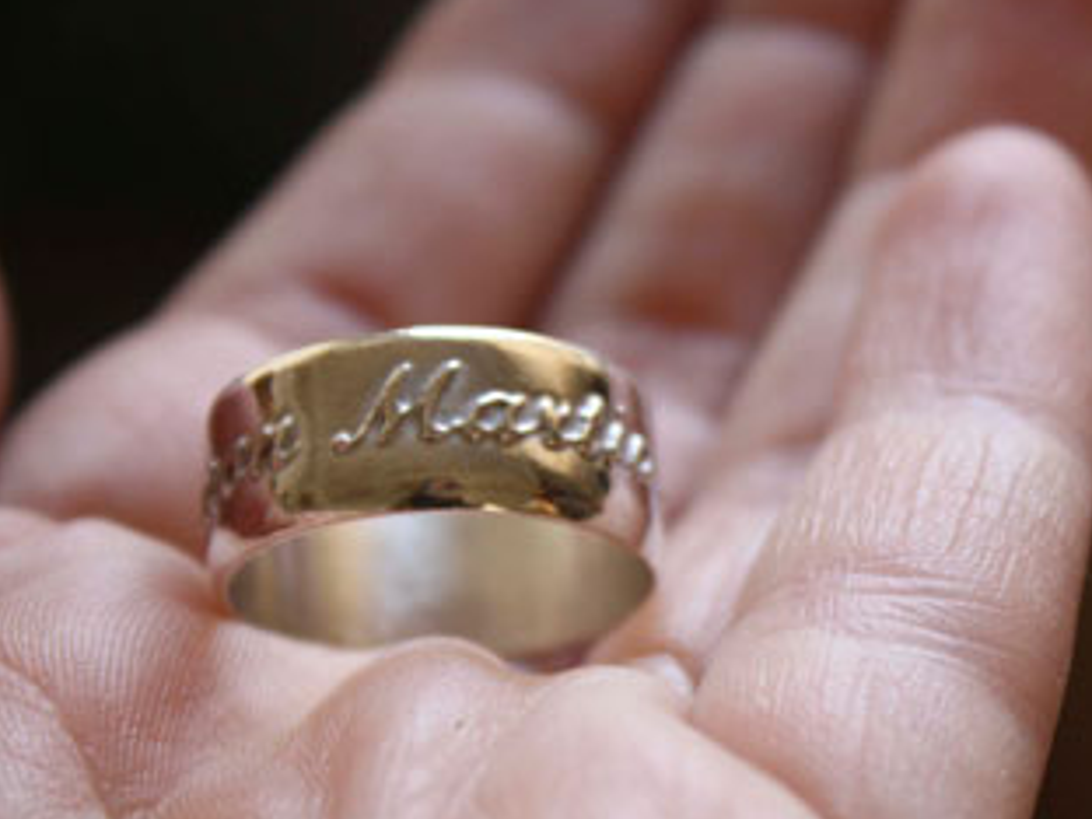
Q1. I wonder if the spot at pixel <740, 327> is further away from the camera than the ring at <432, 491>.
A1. Yes.

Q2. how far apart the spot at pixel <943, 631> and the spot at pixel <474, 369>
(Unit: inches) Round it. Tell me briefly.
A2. It comes to 1 inch.

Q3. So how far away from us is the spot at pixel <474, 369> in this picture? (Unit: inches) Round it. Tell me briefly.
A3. Depth: 4 inches.

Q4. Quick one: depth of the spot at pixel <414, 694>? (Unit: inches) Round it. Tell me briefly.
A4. It's roughly 4 inches from the lens.

